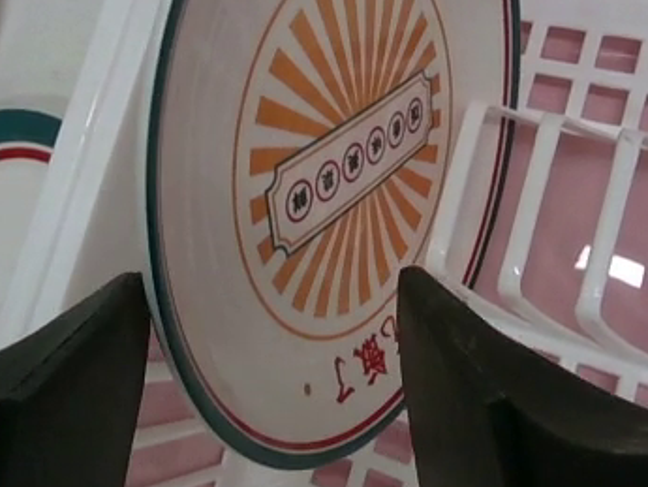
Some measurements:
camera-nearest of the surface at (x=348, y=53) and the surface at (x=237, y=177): The surface at (x=237, y=177)
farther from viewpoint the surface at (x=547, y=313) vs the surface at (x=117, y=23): The surface at (x=547, y=313)
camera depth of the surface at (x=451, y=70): 23.2 cm
